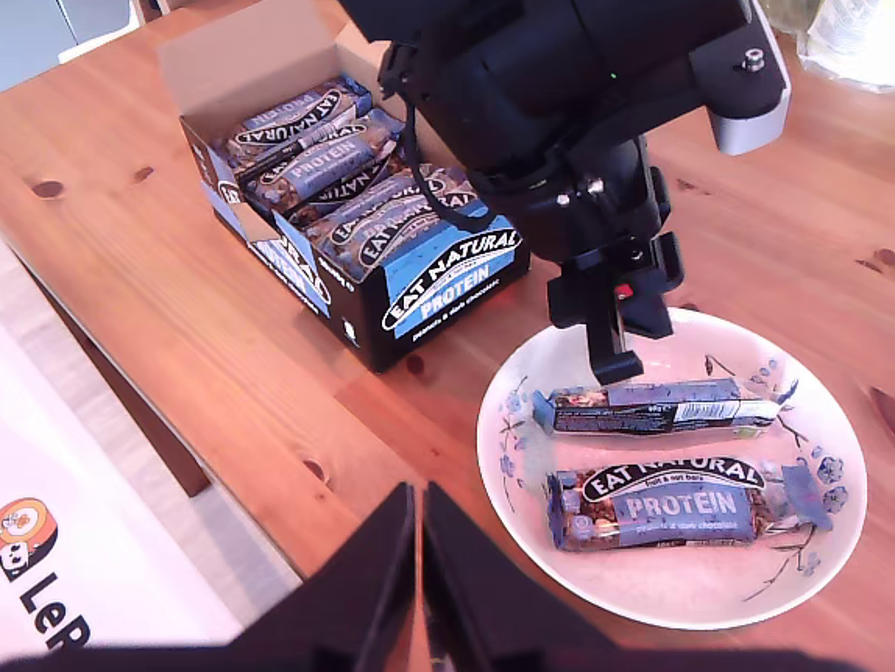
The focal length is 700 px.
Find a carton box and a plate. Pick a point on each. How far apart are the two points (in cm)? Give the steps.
Carton box: pixel (234, 67), depth ≈ 53.5 cm
Plate: pixel (671, 587), depth ≈ 35.3 cm
Offset across the image ≈ 42.3 cm
Depth offset = 53.5 - 35.3 = 18.2 cm
Distance = √(offset across the image² + depth offset²) = √(42.3² + 18.2²) = 46.0 cm
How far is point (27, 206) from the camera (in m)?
0.619
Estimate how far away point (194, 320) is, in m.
0.513
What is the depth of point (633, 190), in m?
0.280
